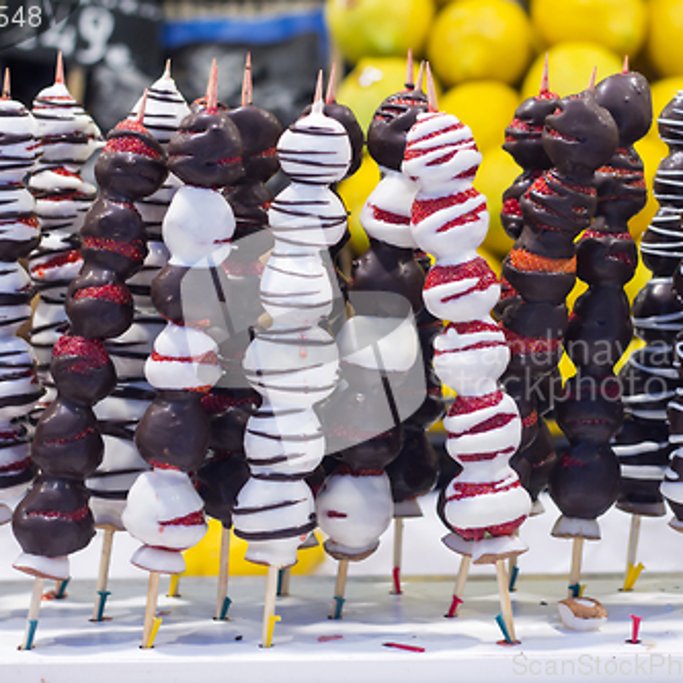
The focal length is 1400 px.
Q1. If I'm looking through this camera, how far away is the wooden skewer stick at pixel (224, 573) in meters? Format: JSON
A1. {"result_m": 0.637}

Q2. Could you work out the distance between the wooden skewer stick at pixel (224, 573) and the yellow lemon at pixel (238, 563) in meters? Format: JSON
A2. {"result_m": 0.143}

Q3. Along the viewing direction, how far away is the yellow lemon at pixel (238, 563) in meters? Format: JSON
A3. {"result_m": 0.778}

Q4. what is distance of point (462, 234) to the camera
I need it in meters. Format: JSON
A4. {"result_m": 0.580}

Q5. Distance of point (390, 376) from the lens in meters? Format: JSON
A5. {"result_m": 0.604}

Q6. How far does the camera sit from point (376, 450) in meters? Format: JSON
A6. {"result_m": 0.606}

